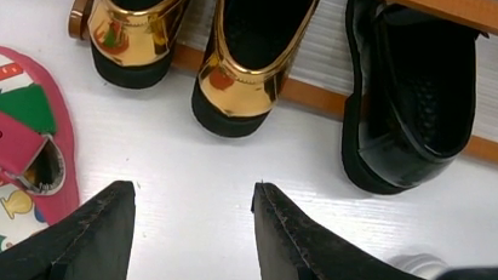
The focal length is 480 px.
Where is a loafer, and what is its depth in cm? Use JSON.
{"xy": [408, 116], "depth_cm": 34.3}
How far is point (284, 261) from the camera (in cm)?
9.0
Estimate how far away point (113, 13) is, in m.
0.331
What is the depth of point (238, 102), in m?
0.360
